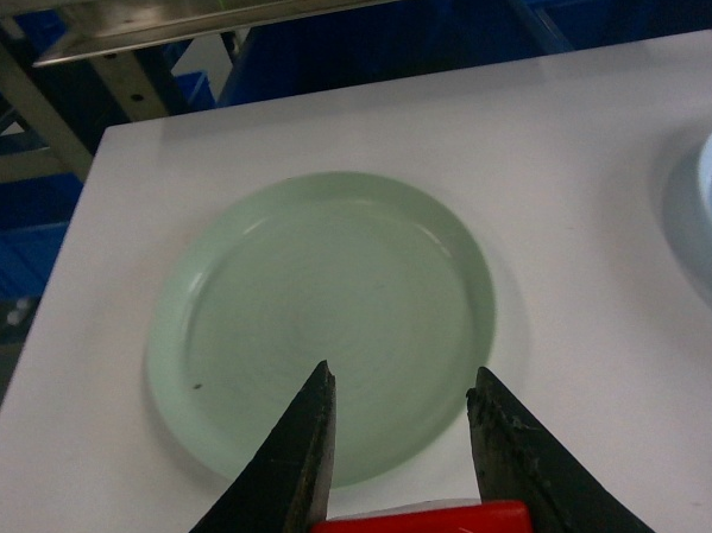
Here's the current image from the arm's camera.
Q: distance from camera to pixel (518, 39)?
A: 21.4 inches.
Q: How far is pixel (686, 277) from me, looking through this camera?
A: 9.7 inches.
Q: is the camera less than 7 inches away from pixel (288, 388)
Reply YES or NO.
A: NO.
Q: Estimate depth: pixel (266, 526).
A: 2.4 inches.
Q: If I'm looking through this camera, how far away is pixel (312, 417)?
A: 3.1 inches.
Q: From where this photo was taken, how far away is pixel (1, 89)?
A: 17.6 inches.
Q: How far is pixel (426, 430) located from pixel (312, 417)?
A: 6.1 inches.
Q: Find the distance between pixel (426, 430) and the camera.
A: 8.6 inches.
